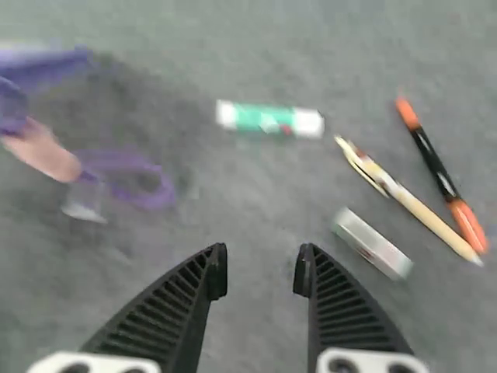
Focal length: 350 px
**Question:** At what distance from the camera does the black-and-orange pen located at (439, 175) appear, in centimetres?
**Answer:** 28.0 centimetres

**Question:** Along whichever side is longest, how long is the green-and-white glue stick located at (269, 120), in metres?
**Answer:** 0.090 metres

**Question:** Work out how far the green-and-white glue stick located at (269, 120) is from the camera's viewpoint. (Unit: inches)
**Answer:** 10.9 inches

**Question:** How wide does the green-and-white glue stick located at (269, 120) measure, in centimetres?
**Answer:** 2.2 centimetres

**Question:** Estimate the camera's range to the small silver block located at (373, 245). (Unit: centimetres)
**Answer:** 25.4 centimetres

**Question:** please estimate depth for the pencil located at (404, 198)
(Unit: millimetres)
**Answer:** 273 millimetres

